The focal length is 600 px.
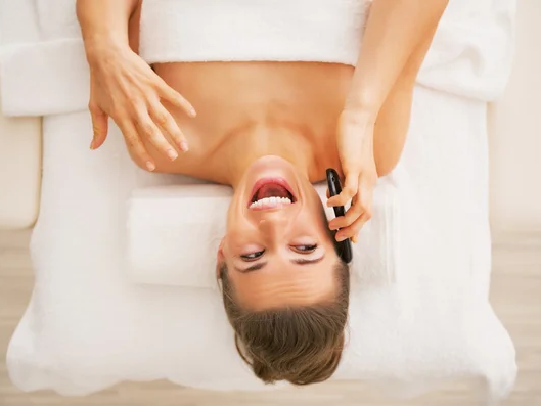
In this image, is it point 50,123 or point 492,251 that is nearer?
point 50,123

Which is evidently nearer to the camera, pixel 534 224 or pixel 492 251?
pixel 534 224

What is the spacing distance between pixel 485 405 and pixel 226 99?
30.9 inches

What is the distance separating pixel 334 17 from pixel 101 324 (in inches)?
27.4

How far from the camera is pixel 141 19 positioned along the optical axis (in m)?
1.03

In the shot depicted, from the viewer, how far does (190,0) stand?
101 cm

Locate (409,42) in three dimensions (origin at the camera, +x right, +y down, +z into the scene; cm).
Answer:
(23, -27, 100)

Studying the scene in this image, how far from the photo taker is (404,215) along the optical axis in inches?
43.2

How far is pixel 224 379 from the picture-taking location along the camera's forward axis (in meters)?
1.14

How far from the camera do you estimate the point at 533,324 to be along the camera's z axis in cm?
164

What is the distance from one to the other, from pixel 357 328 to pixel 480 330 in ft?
0.77

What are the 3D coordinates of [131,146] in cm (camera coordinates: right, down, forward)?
(-24, -10, 102)

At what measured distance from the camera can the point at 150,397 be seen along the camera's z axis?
1618 millimetres

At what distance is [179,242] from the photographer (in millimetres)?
1060

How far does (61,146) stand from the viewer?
1.13 m

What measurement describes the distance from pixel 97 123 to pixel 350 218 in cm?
46

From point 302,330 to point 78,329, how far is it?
1.52ft

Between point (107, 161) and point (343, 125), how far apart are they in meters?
0.46

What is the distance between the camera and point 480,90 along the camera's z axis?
43.4 inches

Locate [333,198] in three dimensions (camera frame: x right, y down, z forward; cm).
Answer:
(9, -1, 87)
